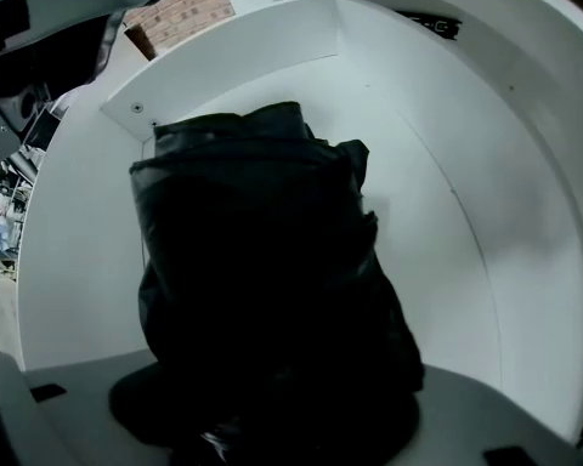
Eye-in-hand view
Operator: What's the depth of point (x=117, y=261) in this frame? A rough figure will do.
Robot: Approximately 12 cm
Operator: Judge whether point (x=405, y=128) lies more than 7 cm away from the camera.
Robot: Yes
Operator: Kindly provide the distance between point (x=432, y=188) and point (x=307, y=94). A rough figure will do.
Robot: Approximately 15 cm
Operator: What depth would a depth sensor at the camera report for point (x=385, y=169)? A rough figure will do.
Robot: Approximately 14 cm
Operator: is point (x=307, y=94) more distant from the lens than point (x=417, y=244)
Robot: Yes
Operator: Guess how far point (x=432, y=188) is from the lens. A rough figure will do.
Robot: Approximately 13 cm
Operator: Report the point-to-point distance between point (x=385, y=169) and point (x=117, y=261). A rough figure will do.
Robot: Approximately 25 cm
